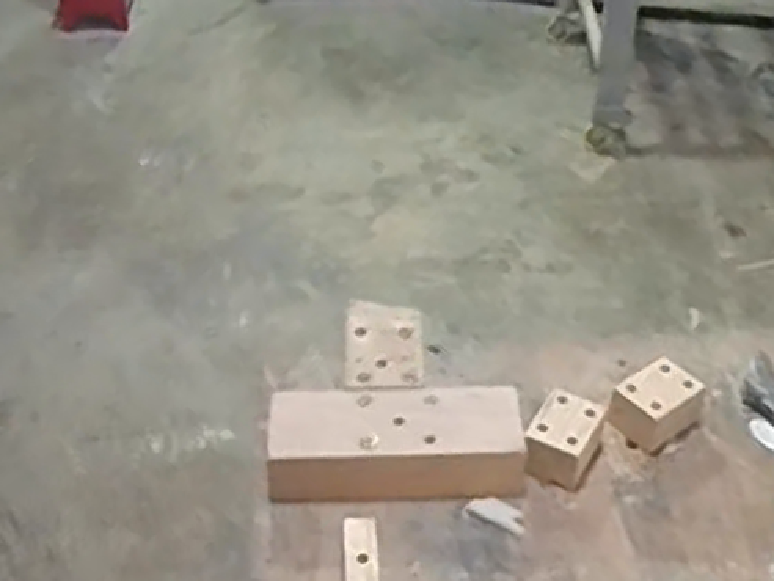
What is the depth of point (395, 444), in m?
0.948
